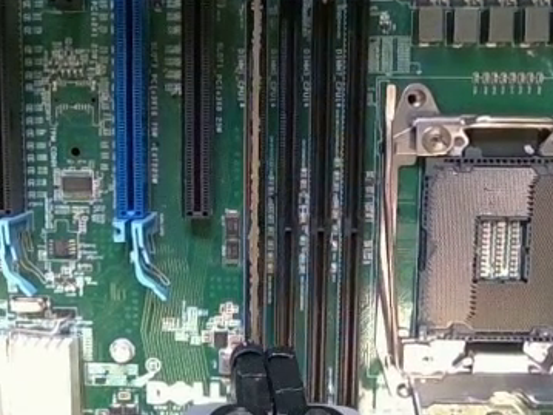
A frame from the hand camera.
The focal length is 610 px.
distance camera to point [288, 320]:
7.7 inches.
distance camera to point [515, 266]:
7.9 inches.
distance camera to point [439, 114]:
7.5 inches.
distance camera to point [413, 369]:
7.8 inches.
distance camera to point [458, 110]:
7.6 inches.
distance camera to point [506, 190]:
7.7 inches.
